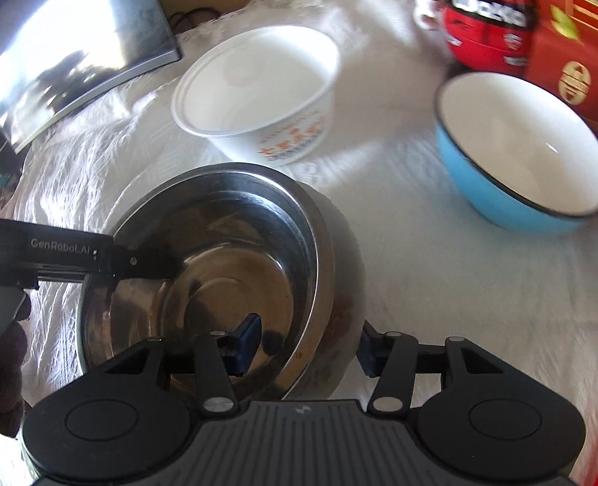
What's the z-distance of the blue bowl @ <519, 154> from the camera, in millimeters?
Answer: Approximately 182 millimeters
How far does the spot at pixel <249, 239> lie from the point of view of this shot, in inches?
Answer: Approximately 6.3 inches
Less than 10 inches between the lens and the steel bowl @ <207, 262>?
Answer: Yes
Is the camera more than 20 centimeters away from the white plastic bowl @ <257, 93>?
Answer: Yes
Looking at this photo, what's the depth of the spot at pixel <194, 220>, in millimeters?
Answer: Approximately 159 millimeters
